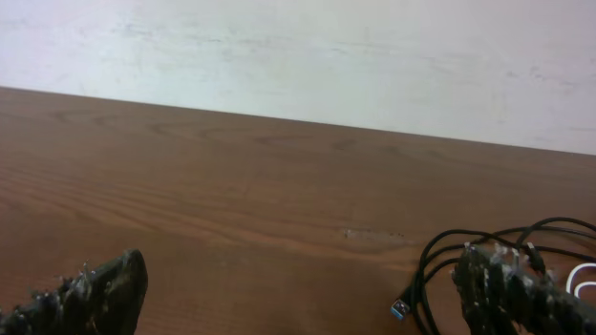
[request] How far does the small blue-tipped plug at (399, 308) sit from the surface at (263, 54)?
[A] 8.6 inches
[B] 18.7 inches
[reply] [B]
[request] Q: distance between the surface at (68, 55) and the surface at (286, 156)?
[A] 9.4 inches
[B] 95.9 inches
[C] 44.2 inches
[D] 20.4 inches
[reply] [D]
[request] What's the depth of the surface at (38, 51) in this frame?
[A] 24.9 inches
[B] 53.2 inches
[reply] [A]
